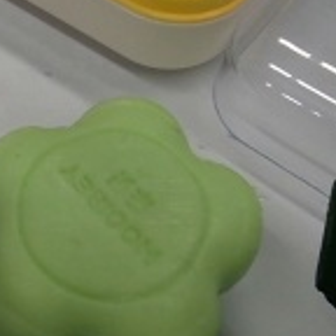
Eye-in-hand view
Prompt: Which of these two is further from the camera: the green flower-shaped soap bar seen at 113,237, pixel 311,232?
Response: That's pixel 311,232.

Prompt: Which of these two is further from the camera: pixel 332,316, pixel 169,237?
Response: That's pixel 332,316.

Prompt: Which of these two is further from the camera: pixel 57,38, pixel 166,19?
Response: That's pixel 57,38.

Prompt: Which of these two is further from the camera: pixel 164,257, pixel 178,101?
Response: That's pixel 178,101.

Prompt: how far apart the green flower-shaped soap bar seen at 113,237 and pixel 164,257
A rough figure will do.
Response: Somewhere around 1 cm.

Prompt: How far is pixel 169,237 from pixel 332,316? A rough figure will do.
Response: Just about 6 cm.

